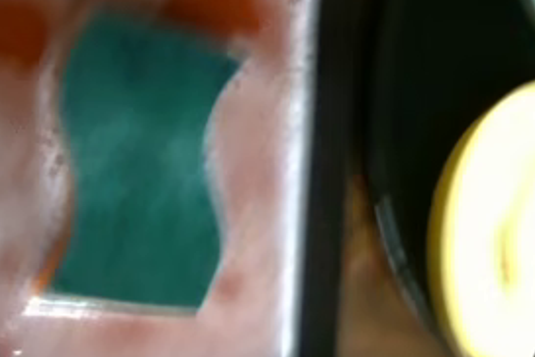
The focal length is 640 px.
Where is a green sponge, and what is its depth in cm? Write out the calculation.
Pixel: (147, 75)
Edges: (129, 303), (153, 24)
Span in the image = sqrt((153 - 129)**2 + (303 - 24)**2) = 280 px
Real span ~ 12.3 cm
Distance from the camera = focal length * real span / span in the image = 640 * 12.3 / 280 = 28.1 cm
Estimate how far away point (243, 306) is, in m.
0.302
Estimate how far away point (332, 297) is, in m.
0.309
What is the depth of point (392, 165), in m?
0.345
